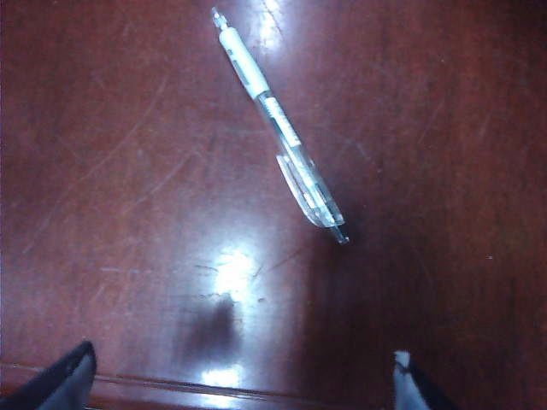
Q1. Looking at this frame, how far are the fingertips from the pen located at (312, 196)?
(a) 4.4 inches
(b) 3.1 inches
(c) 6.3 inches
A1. a

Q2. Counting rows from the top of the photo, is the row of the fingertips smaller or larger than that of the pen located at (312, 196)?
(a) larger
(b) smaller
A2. a

